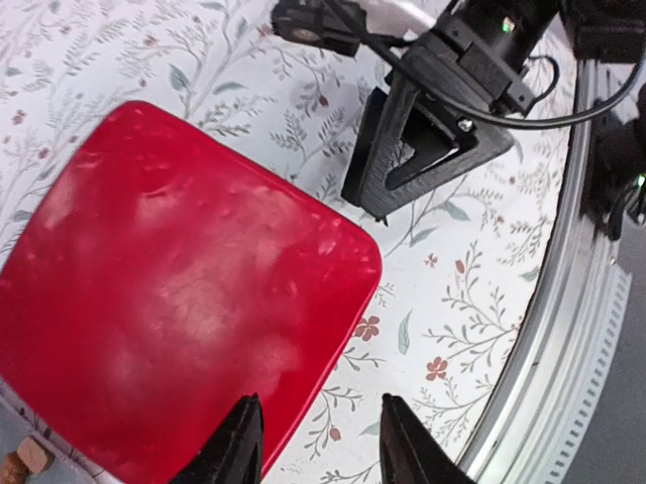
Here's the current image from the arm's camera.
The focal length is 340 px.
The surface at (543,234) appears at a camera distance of 0.271 m.
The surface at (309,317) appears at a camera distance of 0.160 m.
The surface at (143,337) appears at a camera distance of 0.145 m.
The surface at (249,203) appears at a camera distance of 0.167 m.
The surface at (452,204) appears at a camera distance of 0.259 m.
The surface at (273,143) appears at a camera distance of 0.246 m.
